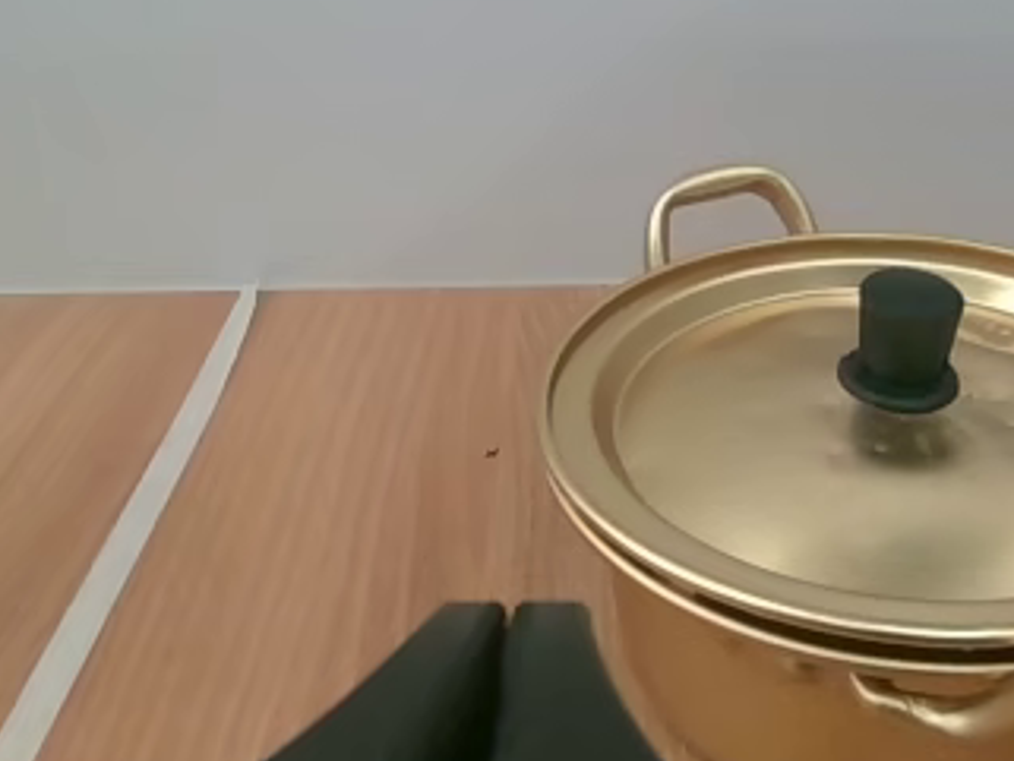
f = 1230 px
Do you know how wide the black knob at (895, 333) is?
1. 0.08 metres 2. 0.16 metres 3. 0.04 metres 4. 0.02 metres
4
How far is the black knob at (895, 333) located from the pot at (876, 708)?
1. 0.31 metres 2. 0.16 metres 3. 0.60 metres 4. 0.08 metres
4
Guess the length of the black knob at (895, 333).
1. 0.02 metres 2. 0.10 metres 3. 0.03 metres 4. 0.06 metres
3
Which object lies further away from the lens, the pot at (876, 708) or the black knob at (895, 333)?
1. the black knob 2. the pot
1
